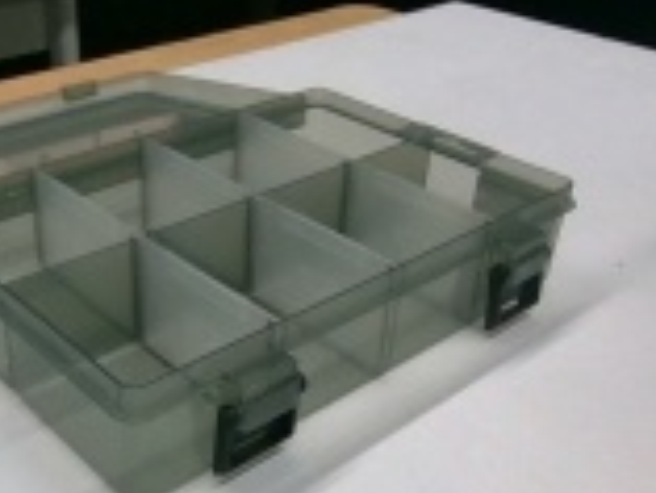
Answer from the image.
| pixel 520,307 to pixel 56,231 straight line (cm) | 16.4 |
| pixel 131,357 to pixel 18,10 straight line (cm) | 172.0 |
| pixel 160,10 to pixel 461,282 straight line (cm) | 199.3 |
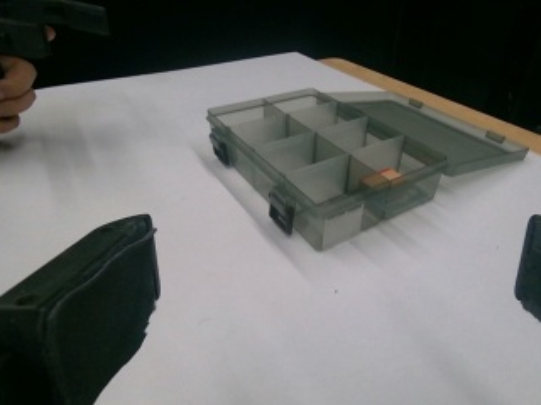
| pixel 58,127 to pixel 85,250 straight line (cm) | 43.5 |
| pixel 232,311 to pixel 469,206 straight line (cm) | 21.7 |
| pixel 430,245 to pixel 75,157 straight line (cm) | 34.4 |
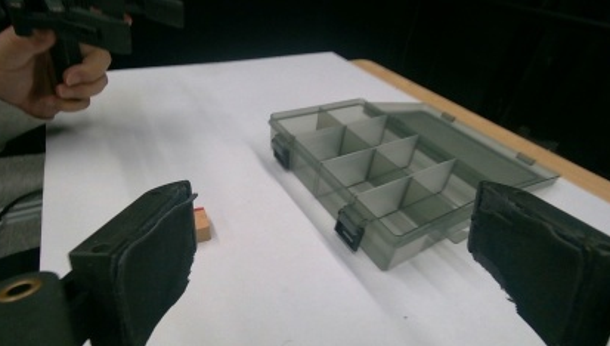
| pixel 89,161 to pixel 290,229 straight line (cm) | 21.5 |
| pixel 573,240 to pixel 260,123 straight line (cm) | 37.8 |
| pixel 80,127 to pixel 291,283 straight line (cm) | 30.8 |
